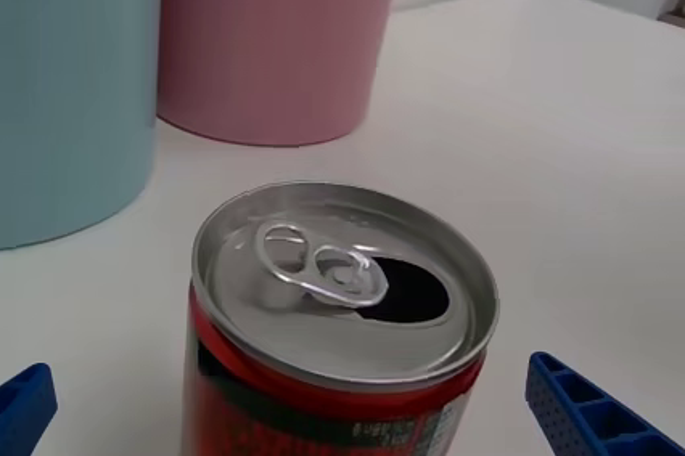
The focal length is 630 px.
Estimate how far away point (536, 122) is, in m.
0.440
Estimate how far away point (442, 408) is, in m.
0.096
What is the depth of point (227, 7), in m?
0.315
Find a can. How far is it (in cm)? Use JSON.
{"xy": [327, 373], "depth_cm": 8.8}
